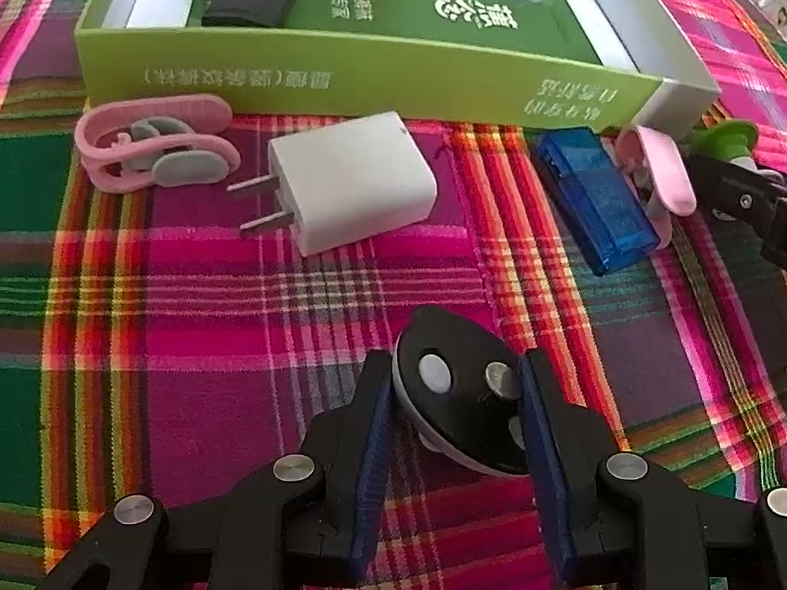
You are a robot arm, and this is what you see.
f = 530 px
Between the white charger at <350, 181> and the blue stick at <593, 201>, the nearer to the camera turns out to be the white charger.
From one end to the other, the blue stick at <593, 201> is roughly 5 centimeters.
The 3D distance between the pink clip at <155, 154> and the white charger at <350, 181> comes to 6 centimeters.
